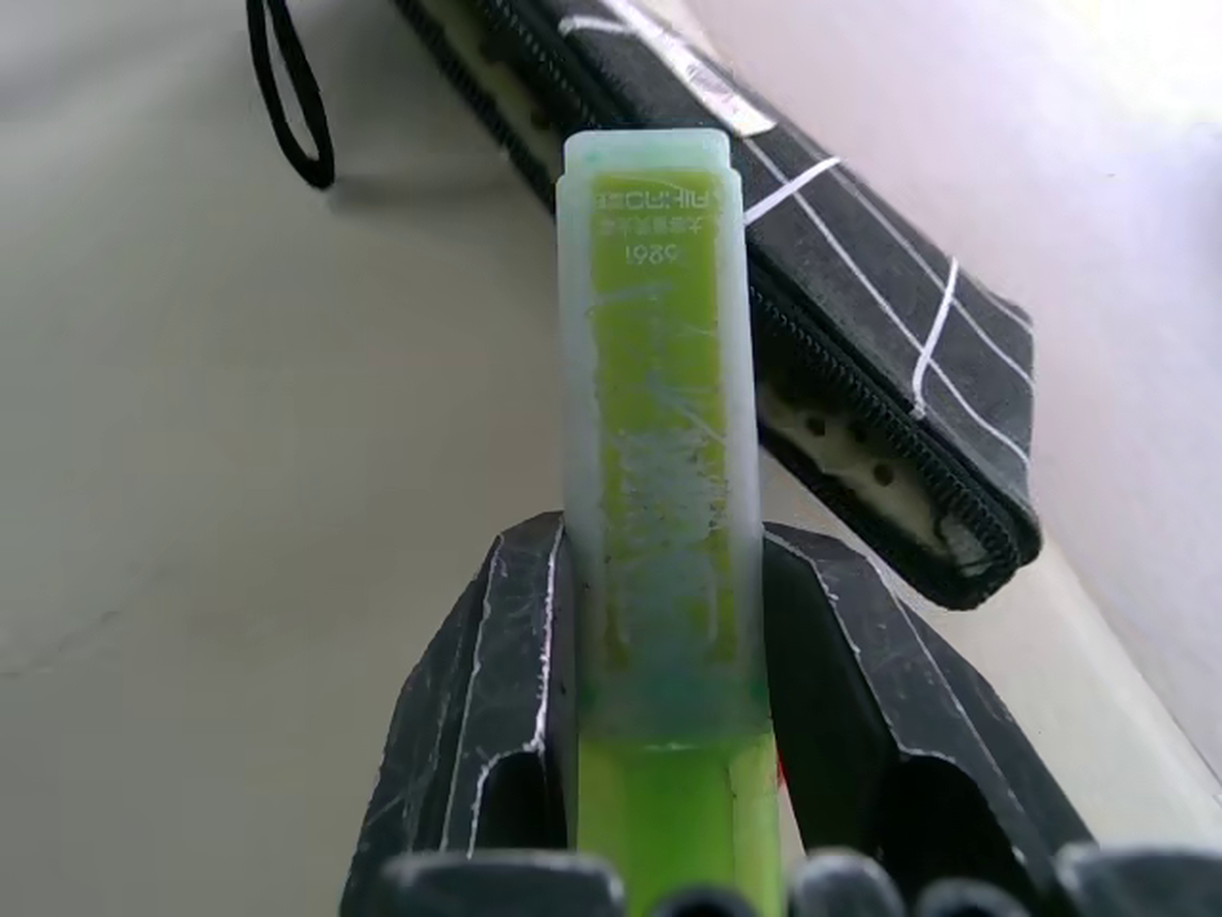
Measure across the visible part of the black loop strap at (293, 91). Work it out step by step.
Actual size ~ 1.2 cm
Opposite edges: (266, 101), (316, 84)
Size in pixels = sqrt((316 - 266)**2 + (101 - 84)**2) = 53 px
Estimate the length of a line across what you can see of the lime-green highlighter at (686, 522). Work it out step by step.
Actual size ~ 2.3 cm
Opposite edges: (568, 527), (758, 520)
Size in pixels = sqrt((758 - 568)**2 + (527 - 520)**2) = 190 px
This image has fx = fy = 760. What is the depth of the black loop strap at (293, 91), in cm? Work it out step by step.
Depth = focal length * actual size / size in pixels = 760 * 1.2 / 53 = 17.2 cm
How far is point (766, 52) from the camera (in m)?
0.23
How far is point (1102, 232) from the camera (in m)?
0.24
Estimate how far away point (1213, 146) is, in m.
0.27
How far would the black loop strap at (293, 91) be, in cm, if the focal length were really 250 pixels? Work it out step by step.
Depth = focal length * actual size / size in pixels = 250 * 1.2 / 53 = 5.7 cm
